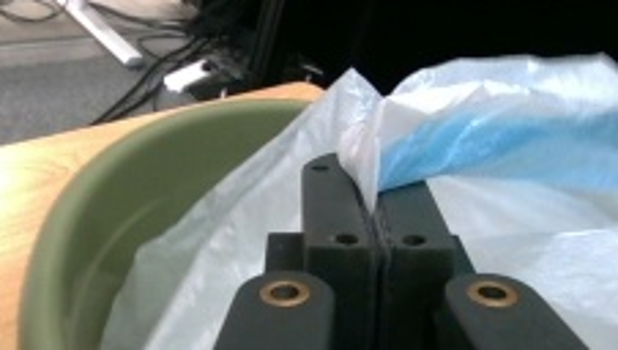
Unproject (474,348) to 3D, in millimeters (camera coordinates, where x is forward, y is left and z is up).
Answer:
(63, -18, -19)

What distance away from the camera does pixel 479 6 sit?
1402 mm

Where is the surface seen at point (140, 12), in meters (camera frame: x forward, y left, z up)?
(2.202, 0.605, 0.583)

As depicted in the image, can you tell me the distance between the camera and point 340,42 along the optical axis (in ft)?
5.69

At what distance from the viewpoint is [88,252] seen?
179 millimetres

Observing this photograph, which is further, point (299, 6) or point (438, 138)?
point (299, 6)

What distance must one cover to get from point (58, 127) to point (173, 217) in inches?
57.31

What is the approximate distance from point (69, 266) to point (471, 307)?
0.12 meters

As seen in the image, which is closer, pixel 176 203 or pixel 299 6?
pixel 176 203

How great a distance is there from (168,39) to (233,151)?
6.407 feet

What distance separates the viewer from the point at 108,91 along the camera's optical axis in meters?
1.75

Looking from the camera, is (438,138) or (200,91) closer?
(438,138)

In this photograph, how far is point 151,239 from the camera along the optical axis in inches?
8.90

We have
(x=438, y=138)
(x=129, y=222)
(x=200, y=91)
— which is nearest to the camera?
(x=438, y=138)

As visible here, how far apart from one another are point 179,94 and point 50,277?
68.61 inches

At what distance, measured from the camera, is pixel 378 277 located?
8.8 centimetres

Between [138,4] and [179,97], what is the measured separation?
0.63m

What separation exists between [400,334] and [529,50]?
1.37m

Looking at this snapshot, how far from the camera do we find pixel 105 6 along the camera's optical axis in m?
2.15

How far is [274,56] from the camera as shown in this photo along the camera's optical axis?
5.658 ft

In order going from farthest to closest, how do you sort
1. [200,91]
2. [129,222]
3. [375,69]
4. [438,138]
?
[200,91] → [375,69] → [129,222] → [438,138]

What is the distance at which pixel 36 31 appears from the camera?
6.222 feet

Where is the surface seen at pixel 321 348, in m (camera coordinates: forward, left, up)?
(0.064, -0.001, -0.019)
